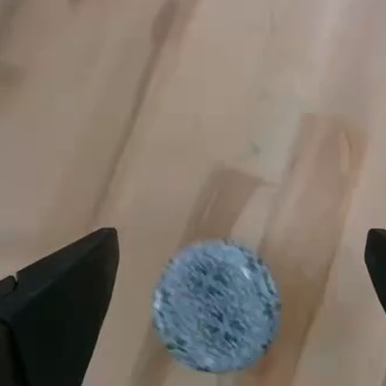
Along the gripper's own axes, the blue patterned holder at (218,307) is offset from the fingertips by 0.6 centimetres to the left, 6.5 centimetres down and 5.4 centimetres forward.
